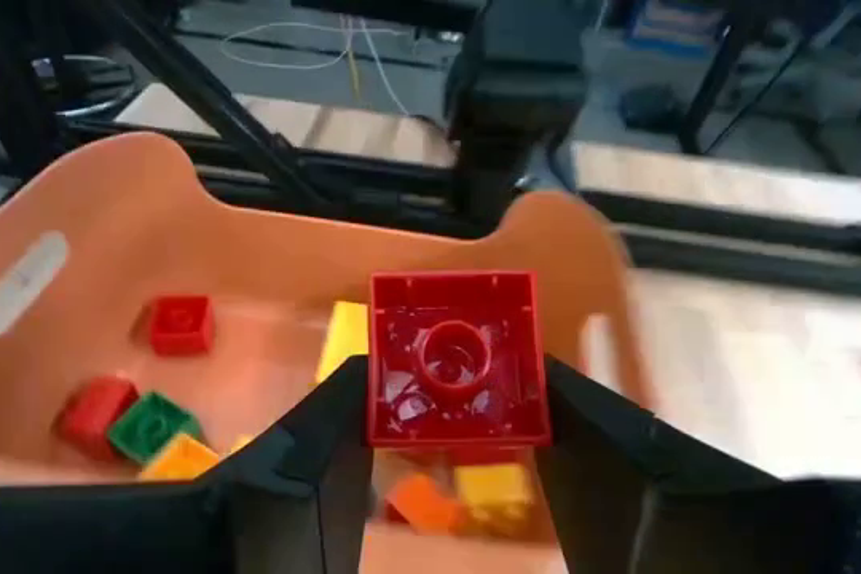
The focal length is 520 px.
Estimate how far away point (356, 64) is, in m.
2.46
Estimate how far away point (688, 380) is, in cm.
34.7
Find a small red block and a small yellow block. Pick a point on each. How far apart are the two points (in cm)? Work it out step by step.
Small red block: pixel (182, 311), depth ≈ 31.7 cm
Small yellow block: pixel (495, 485), depth ≈ 24.2 cm
Offset in the image plane ≈ 19.5 cm
Depth offset = 31.7 - 24.2 = 7.5 cm
Straight-line distance = √(offset in the image plane² + depth offset²) = √(19.5² + 7.5²) = 20.9 cm
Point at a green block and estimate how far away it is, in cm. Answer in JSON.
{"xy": [153, 420], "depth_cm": 26.3}
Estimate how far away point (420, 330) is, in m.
0.10
